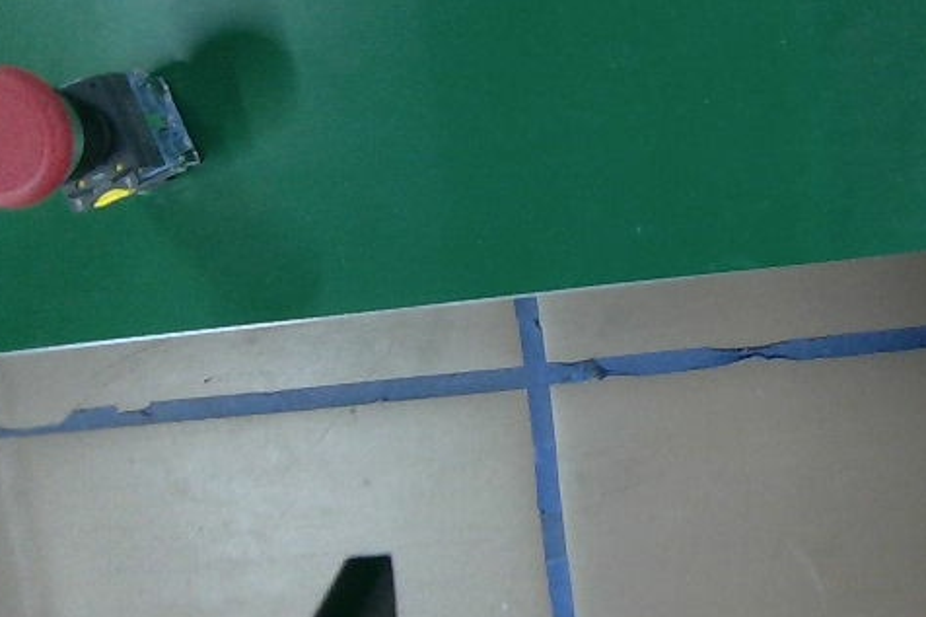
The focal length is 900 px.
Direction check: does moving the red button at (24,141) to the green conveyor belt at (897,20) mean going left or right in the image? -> right
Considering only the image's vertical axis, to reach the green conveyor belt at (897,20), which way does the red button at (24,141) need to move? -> up
